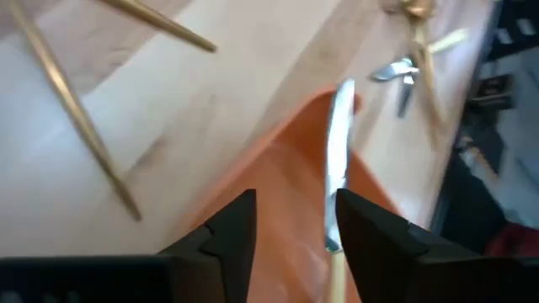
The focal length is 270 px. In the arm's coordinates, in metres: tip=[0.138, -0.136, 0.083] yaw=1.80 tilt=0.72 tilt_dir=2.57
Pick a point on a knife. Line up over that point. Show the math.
Knife: pixel (338, 168)
Going straight down, the gripper lands at: (217, 196)
Offset right in the picture ≈ 0.016 m
Offset up in the picture ≈ 0.014 m
Picture right, in the arm's axes = (cos(yaw), sin(yaw)) = (cos(1.80), sin(1.80)) = (-0.227, 0.974)
Picture up, in the arm's axes = (-sin(yaw), cos(yaw)) = (-0.974, -0.227)
Move = offset right · picture right + offset up · picture up = 0.016 · (-0.227, 0.974) + 0.014 · (-0.974, -0.227) = (-0.017, 0.012) m
Goal = tip + move = (0.138, -0.136) + (-0.017, 0.012) = (0.121, -0.124) m
Length of the move = √((-0.017)² + 0.012²) = 0.021 m
Lined up already (within 0.02 m)? 0.021 ≥ 0.02, so no
